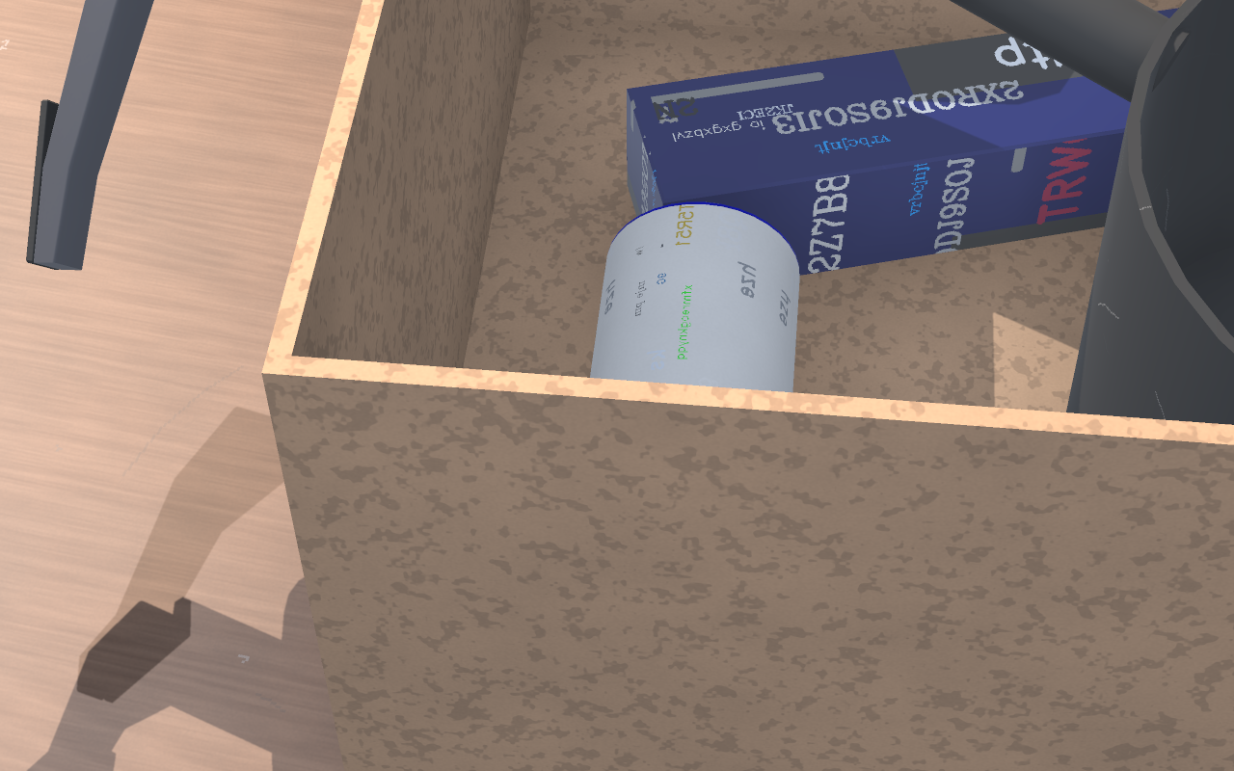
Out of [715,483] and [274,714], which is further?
[274,714]

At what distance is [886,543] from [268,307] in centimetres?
27.0

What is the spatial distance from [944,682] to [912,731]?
0.066ft

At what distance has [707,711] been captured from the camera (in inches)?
17.57

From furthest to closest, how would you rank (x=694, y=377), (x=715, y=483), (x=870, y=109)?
1. (x=870, y=109)
2. (x=694, y=377)
3. (x=715, y=483)

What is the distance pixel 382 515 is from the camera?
0.403m

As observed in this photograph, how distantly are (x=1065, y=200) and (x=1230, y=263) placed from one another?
51 millimetres

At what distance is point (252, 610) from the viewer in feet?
1.787

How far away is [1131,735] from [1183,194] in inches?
7.74

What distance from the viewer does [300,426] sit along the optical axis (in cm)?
38.4

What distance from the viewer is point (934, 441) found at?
0.370 meters

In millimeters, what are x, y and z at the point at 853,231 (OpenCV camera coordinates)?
(68, -44, 604)

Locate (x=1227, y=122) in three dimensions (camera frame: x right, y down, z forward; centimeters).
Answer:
(16.5, -7.1, 57.0)

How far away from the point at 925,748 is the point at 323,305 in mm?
160

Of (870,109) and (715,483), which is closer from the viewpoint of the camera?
(715,483)

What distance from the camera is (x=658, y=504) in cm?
39.2

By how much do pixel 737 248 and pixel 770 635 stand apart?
156 mm

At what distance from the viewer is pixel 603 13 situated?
68.6 cm

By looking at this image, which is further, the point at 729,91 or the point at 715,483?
the point at 729,91

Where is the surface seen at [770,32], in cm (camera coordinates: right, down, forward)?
(5.0, -11.4, 68.3)

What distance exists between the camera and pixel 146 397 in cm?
59.1

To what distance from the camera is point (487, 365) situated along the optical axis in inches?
23.36

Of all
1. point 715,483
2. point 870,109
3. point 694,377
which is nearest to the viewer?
point 715,483
